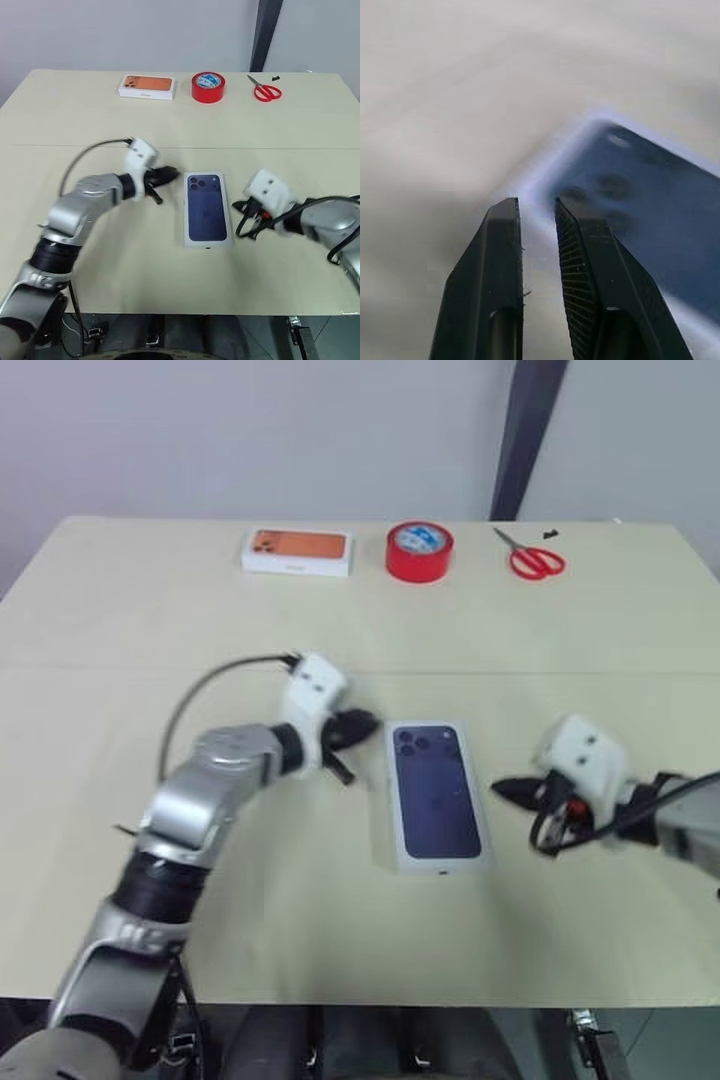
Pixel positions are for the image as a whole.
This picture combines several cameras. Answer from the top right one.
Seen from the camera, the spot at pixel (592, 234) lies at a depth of 73 millimetres.
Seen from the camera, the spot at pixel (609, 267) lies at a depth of 66 millimetres.
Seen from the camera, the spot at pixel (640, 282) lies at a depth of 66 millimetres.
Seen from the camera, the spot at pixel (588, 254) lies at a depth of 68 millimetres.
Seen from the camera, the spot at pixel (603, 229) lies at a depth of 75 millimetres.
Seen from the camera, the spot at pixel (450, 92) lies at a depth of 233 millimetres.
